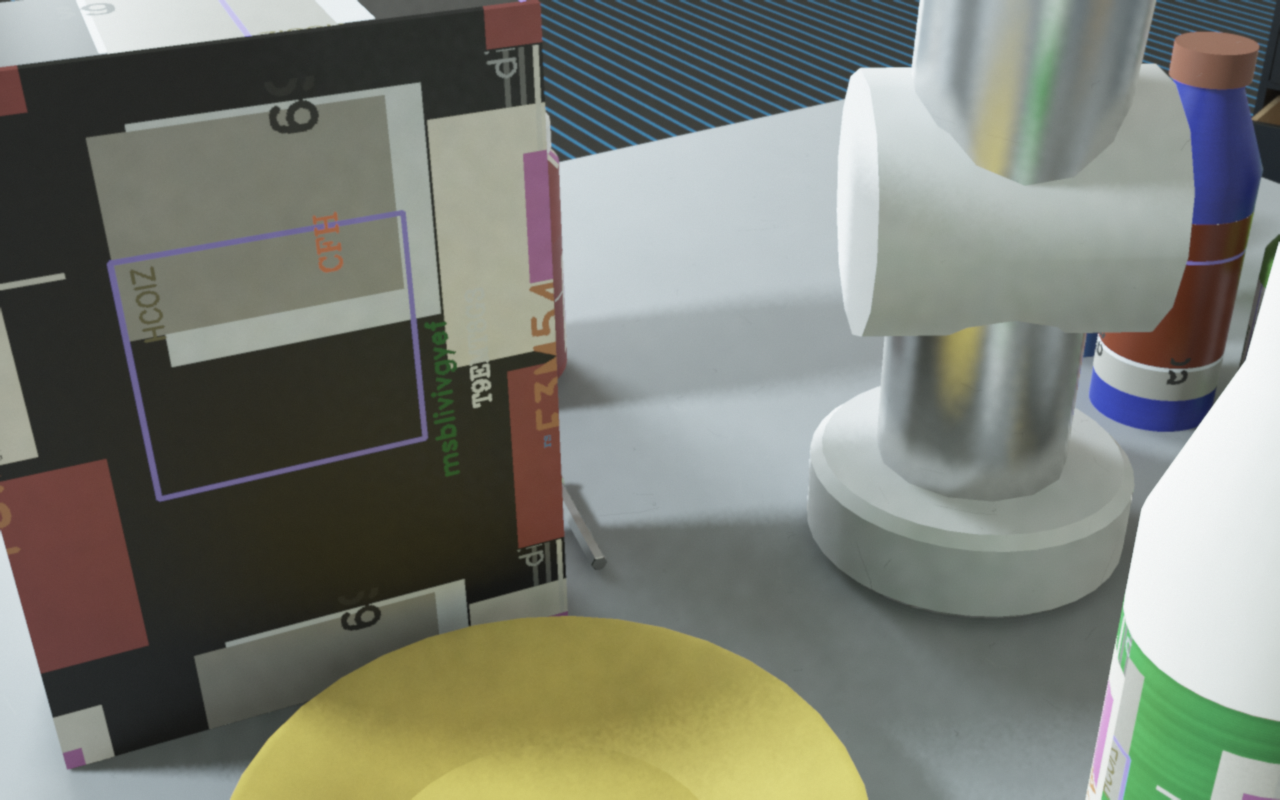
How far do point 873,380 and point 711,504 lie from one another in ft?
0.401

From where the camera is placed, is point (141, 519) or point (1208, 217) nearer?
point (141, 519)

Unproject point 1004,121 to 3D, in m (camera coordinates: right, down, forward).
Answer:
(0.107, -0.082, 0.433)

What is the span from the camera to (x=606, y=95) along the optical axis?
3.572 metres

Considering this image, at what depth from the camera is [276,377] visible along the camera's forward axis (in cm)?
41.6

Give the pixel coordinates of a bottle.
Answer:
(1226, 188)

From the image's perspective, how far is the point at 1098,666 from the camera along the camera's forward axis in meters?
0.484

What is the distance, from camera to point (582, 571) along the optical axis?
532mm

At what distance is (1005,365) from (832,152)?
0.439 metres

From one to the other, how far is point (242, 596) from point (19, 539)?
0.220 ft

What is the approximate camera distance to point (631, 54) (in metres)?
3.858

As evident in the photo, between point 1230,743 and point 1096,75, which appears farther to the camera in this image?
point 1096,75

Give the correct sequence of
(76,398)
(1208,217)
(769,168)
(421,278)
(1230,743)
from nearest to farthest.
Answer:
(1230,743) → (76,398) → (421,278) → (1208,217) → (769,168)

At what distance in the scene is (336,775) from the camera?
42.7cm

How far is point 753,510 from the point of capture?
565mm

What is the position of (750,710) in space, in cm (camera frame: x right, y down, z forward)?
(3.3, 9.3, 44.2)

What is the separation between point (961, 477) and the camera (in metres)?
0.504

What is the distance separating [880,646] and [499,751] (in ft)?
0.440
